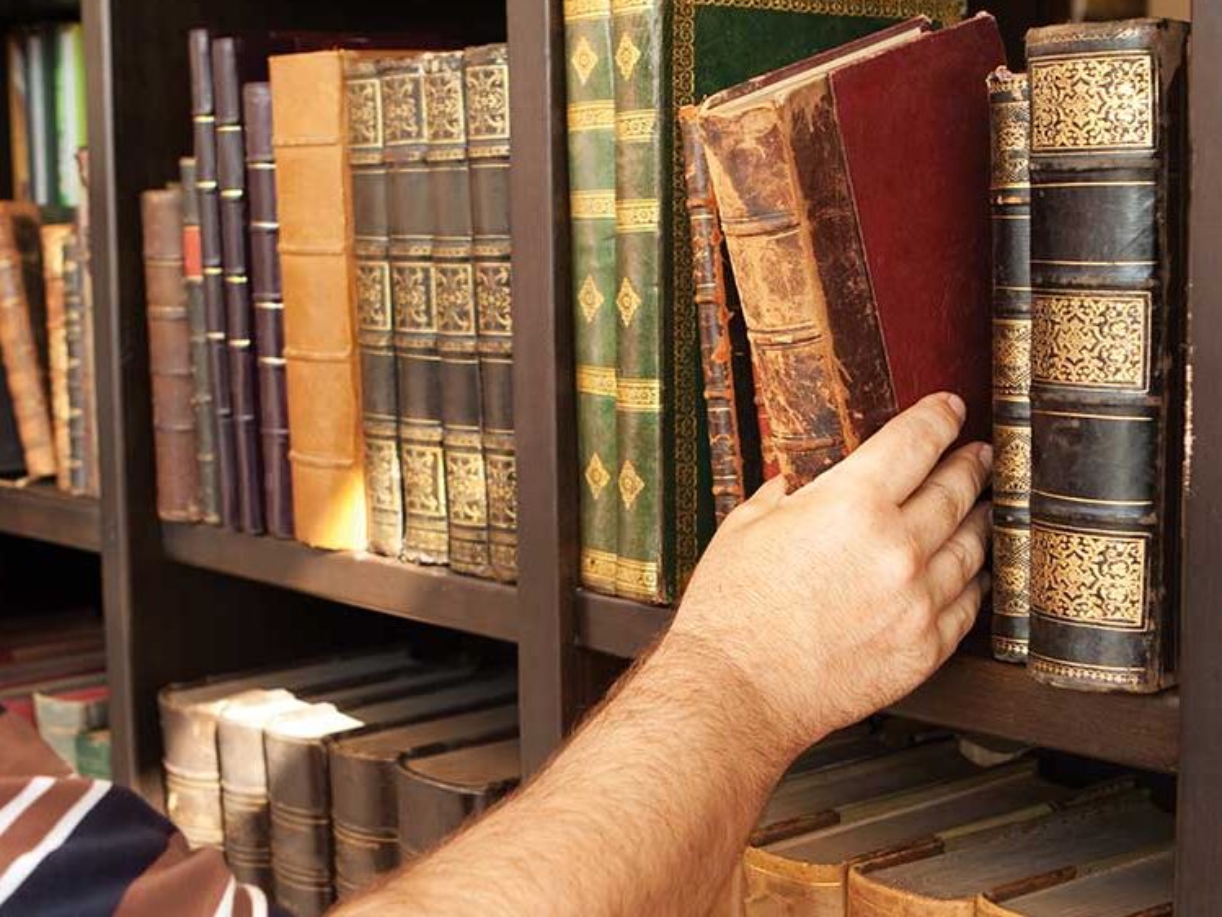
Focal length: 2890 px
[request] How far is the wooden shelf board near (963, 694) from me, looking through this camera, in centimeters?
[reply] The wooden shelf board near (963, 694) sits about 121.0 cm away.
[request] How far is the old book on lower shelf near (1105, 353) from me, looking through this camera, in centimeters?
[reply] The old book on lower shelf near (1105, 353) sits about 112.1 cm away.
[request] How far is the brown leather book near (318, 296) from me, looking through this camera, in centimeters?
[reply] The brown leather book near (318, 296) sits about 151.9 cm away.
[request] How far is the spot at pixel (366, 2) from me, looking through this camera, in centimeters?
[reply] The spot at pixel (366, 2) sits about 179.0 cm away.
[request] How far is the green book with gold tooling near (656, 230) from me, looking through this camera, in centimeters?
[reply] The green book with gold tooling near (656, 230) sits about 129.7 cm away.
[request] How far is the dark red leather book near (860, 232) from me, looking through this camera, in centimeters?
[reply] The dark red leather book near (860, 232) sits about 116.5 cm away.
